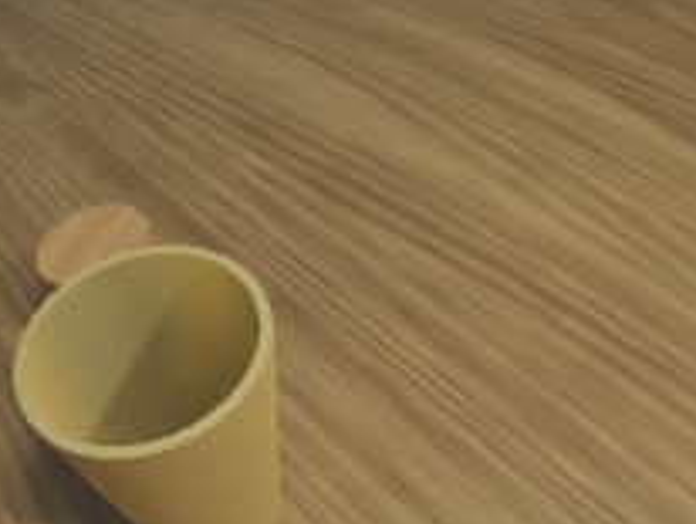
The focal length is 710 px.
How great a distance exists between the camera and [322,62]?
44.0 centimetres

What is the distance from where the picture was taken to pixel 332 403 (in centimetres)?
25.8

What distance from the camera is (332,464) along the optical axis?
23.9cm

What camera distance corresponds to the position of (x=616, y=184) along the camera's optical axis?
0.341 metres

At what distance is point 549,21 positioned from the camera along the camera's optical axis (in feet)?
1.552

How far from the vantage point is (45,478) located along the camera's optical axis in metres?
0.239

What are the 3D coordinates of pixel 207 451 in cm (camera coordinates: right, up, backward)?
(-3.1, -4.2, -15.2)

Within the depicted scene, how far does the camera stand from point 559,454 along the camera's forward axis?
0.776 feet

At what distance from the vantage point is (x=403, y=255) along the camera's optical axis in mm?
311

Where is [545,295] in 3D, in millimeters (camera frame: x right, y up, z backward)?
(82, -13, -290)
